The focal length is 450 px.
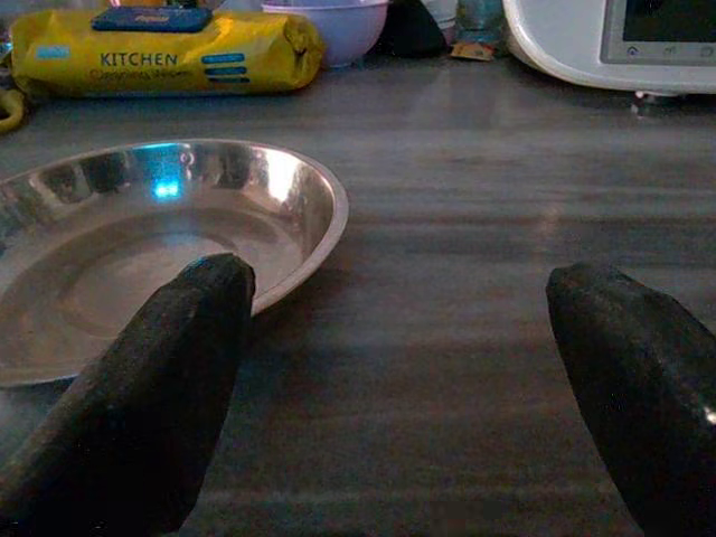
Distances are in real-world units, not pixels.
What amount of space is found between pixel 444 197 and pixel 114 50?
0.305 meters

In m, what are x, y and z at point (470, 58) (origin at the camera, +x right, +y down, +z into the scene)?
(0.121, -0.211, 0.476)

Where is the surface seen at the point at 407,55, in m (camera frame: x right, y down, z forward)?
(0.058, -0.228, 0.506)

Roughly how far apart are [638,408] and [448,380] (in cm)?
5.9

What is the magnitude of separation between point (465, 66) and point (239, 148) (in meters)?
0.322

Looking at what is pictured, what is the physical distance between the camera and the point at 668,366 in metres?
0.063

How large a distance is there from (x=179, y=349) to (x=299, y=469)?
0.053m

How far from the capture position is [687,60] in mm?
318

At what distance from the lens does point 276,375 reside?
127 millimetres

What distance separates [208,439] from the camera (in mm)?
73

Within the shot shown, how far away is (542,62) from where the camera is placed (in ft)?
1.155

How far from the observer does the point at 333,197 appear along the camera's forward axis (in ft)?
0.528

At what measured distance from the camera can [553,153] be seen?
0.845 feet

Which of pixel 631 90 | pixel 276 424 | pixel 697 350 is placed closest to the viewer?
pixel 697 350

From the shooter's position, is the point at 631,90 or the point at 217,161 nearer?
the point at 217,161

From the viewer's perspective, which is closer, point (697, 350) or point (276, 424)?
point (697, 350)

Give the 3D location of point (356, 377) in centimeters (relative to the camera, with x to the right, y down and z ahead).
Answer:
(0.0, 3.3, 12.5)

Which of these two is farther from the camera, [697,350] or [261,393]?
[261,393]

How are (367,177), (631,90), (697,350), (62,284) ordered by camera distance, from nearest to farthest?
(697,350), (62,284), (367,177), (631,90)

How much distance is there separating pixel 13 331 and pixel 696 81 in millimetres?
423

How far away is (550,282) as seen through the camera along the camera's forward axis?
0.101 meters

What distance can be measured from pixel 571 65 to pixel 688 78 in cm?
7.9

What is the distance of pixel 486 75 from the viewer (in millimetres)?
416
